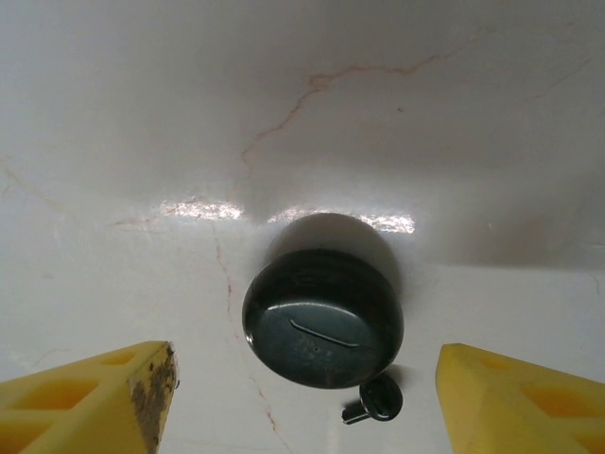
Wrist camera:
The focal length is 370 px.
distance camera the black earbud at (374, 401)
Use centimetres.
I'd say 13.5 centimetres.

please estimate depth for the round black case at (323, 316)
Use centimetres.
Somewhere near 10.1 centimetres.

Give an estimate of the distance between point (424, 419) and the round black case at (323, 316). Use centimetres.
roughly 8.6 centimetres

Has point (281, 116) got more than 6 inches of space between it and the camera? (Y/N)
N

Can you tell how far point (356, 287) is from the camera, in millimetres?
102 millimetres.

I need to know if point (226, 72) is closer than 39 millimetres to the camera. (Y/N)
N

